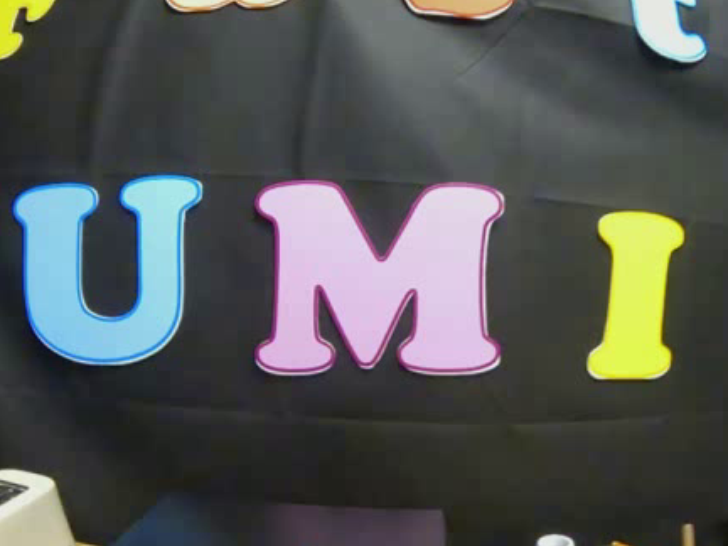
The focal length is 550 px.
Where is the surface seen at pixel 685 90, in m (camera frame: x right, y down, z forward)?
(0.616, -0.444, 0.919)

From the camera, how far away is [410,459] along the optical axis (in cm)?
82.0

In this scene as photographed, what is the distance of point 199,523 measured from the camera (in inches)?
19.87

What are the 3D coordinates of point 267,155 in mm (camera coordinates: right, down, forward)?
(-159, -215, 861)

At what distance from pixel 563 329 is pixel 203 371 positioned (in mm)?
581

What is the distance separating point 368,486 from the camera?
813 millimetres

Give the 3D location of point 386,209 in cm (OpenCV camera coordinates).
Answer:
(3.3, -11.3, 85.8)

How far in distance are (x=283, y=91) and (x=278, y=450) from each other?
65.8 cm

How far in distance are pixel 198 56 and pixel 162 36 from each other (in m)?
0.10

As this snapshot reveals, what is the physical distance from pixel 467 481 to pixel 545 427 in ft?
0.54

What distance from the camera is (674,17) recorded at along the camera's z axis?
94.4 centimetres

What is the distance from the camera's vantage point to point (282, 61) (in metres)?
0.88

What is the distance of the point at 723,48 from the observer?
940 millimetres

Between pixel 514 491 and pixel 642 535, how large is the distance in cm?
30.0

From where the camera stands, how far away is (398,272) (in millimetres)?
846

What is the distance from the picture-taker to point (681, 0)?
95.0cm

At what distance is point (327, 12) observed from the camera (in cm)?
88.6

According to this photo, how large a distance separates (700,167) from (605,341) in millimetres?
440
